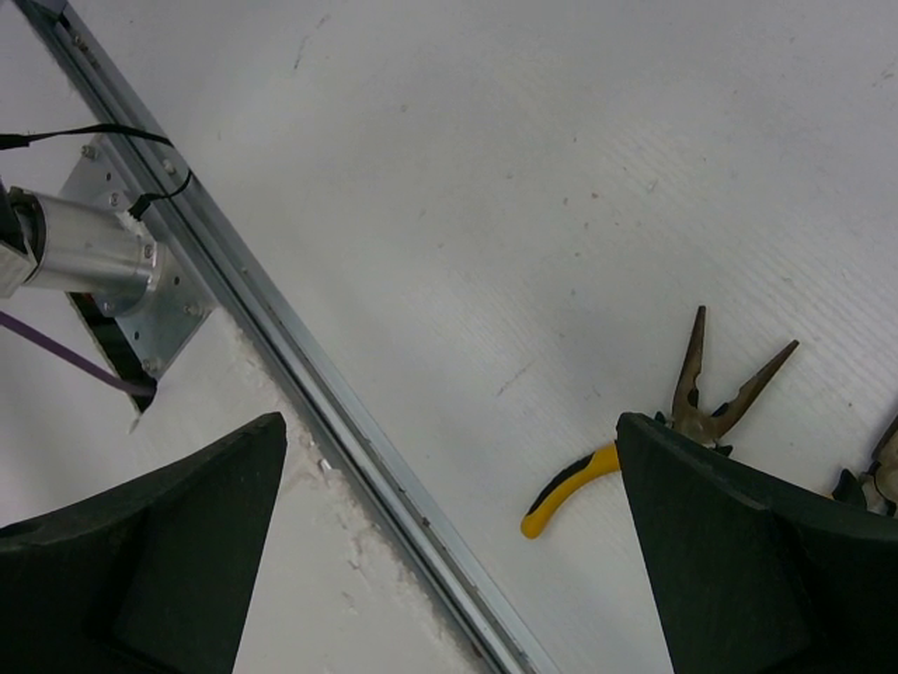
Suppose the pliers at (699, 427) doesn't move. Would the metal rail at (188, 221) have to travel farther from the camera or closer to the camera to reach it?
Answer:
closer
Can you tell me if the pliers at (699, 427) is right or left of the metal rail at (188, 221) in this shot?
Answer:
right
